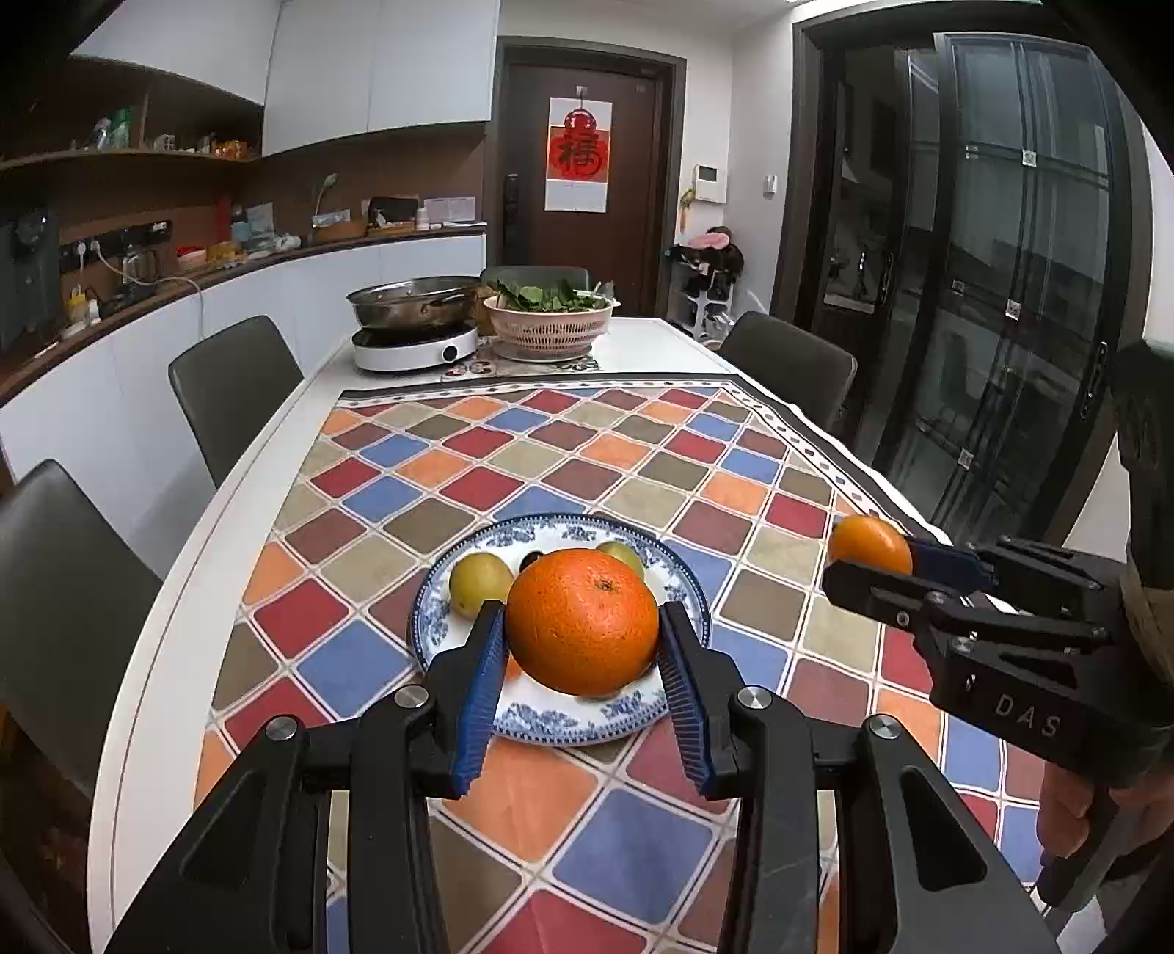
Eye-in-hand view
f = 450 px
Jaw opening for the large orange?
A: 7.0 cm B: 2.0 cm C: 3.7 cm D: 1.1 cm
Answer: C
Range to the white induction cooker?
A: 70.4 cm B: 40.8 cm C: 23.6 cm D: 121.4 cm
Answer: A
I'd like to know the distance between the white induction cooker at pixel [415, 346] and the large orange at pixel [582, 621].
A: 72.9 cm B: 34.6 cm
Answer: A
